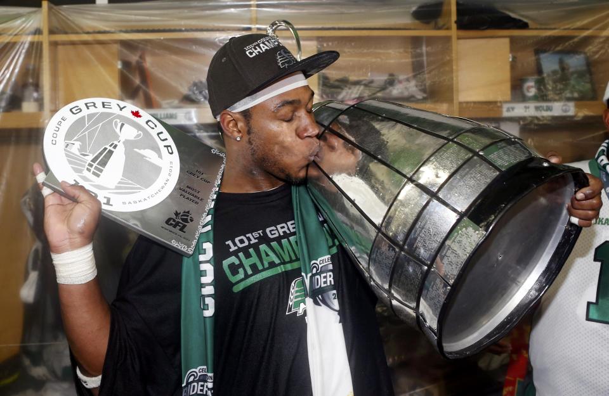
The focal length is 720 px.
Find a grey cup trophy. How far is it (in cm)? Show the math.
Position in the image: (443, 216)
Endpoints: (315, 117), (542, 292)
Size in pixels = sqrt((542 - 315)^2 + (292 - 117)^2) = 287 px
Real size ≈ 50.8 cm
Distance = focal length * real size / size in pixels = 720 * 50.8 / 287 = 127.4 cm
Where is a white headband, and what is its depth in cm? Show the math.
Position in the image: (268, 92)
Endpoints: (216, 117), (304, 76)
Size in pixels = sqrt((304 - 216)^2 + (117 - 76)^2) = 97 px
Real size ≈ 20.2 cm
Distance = focal length * real size / size in pixels = 720 * 20.2 / 97 = 149.9 cm
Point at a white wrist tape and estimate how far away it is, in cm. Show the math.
Position in the image: (75, 265)
Endpoints: (55, 271), (94, 260)
Size in pixels = sqrt((94 - 55)^2 + (271 - 260)^2) = 41 px
Real size ≈ 7.5 cm
Distance = focal length * real size / size in pixels = 720 * 7.5 / 41 = 131.7 cm
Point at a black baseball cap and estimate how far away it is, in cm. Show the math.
Position in the image: (255, 68)
Endpoints: (208, 80), (337, 52)
Size in pixels = sqrt((337 - 208)^2 + (80 - 52)^2) = 132 px
Real size ≈ 27.7 cm
Distance = focal length * real size / size in pixels = 720 * 27.7 / 132 = 151.1 cm
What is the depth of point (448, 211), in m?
1.185
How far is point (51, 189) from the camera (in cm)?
133.4
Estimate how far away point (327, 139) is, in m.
1.435
